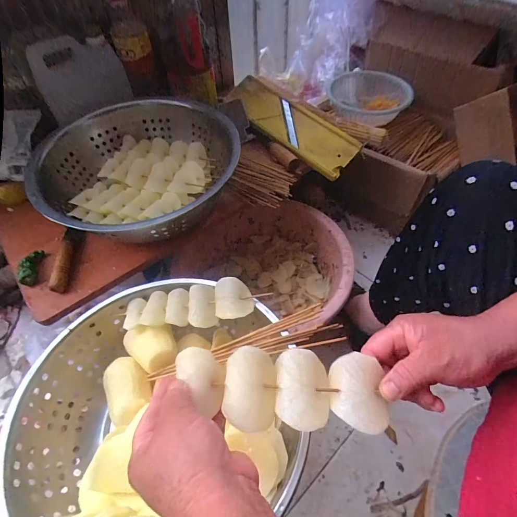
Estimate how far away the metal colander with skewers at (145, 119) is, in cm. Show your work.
Edges: (24, 170), (234, 170)
Physical span: about 39.7 cm
Span in pixels = 234 - 24 = 210 px
Focal length: about 310 px
Depth = focal length * physical span / span in pixels = 310 * 39.7 / 210 = 58.6 cm
